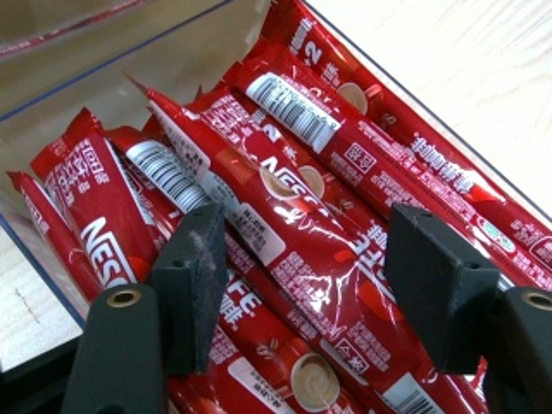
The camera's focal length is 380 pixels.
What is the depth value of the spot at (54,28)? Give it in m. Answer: 0.091 m
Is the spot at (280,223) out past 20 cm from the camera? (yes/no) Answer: no
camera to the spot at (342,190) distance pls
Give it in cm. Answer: 12.7 cm
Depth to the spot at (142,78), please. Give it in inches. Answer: 4.9 in
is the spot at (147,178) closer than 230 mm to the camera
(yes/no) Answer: yes
